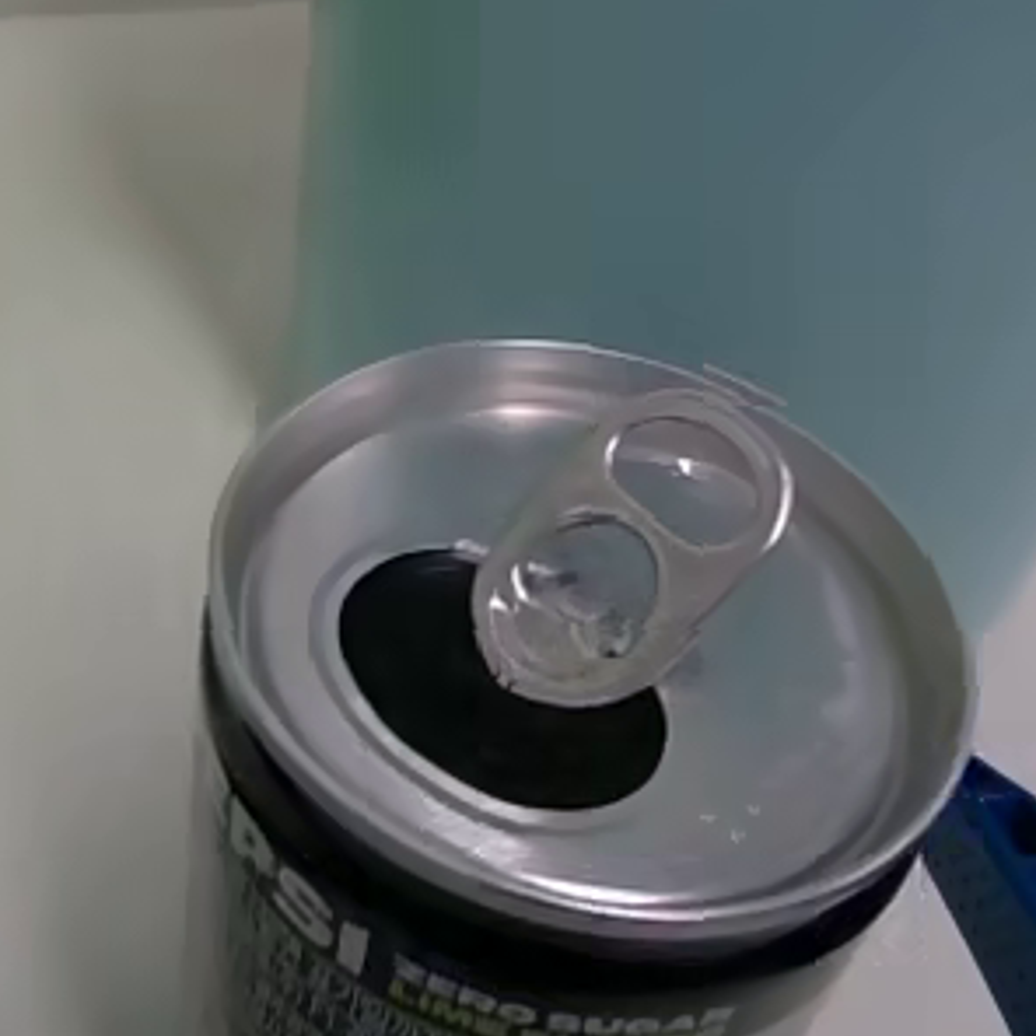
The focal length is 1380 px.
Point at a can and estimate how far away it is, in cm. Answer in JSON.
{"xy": [526, 782], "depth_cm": 8.4}
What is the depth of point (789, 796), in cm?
8.5
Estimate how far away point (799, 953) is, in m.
0.081
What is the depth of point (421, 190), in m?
0.197
